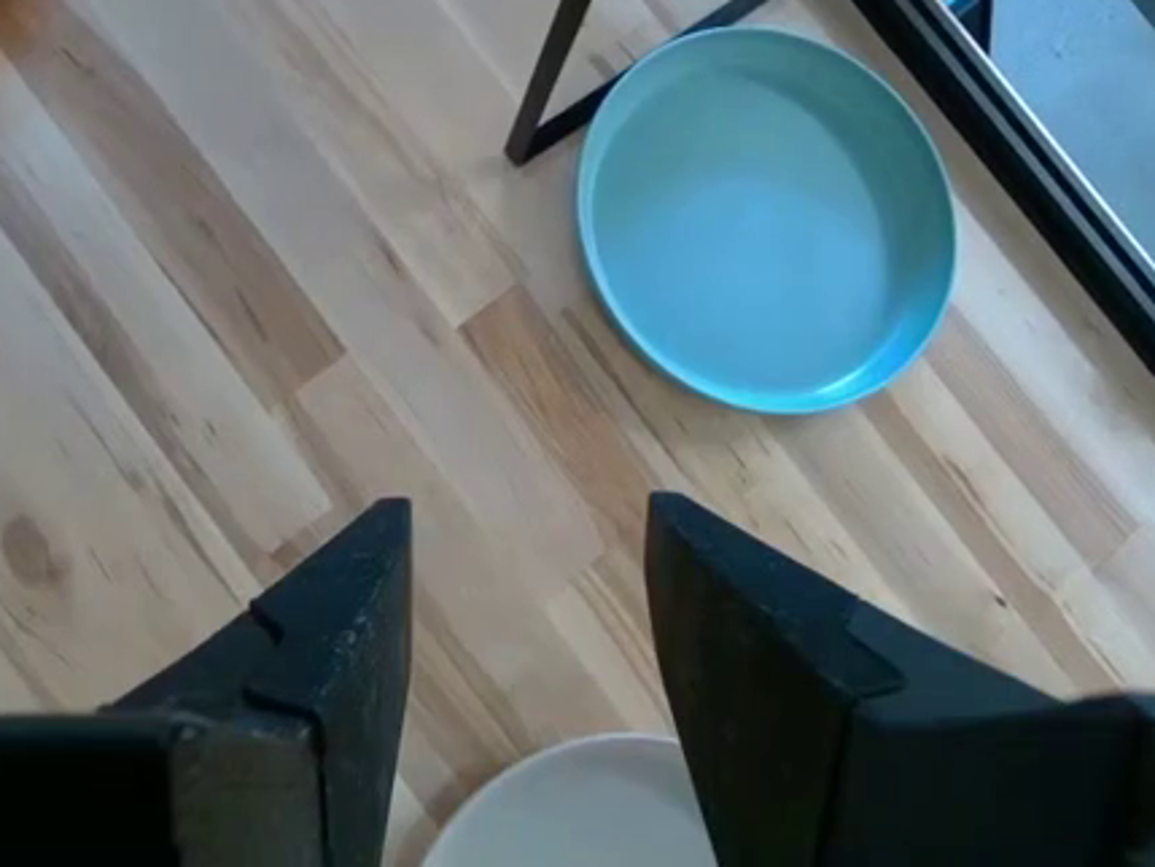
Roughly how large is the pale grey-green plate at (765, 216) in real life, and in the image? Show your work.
Actual size ≈ 18.7 cm
Opposite edges: (767, 28), (767, 413)
Apparent size = 413 - 28 = 385 px
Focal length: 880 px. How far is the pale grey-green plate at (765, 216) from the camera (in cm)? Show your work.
Distance = focal length · actual size / apparent size = 880 · 18.7 / 385 = 42.7 cm
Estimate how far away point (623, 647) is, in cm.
37.9
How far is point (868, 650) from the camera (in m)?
0.067
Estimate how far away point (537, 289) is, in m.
0.401
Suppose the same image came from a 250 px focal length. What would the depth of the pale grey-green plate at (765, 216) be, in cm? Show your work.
Distance = focal length · actual size / apparent size = 250 · 18.7 / 385 = 12.1 cm
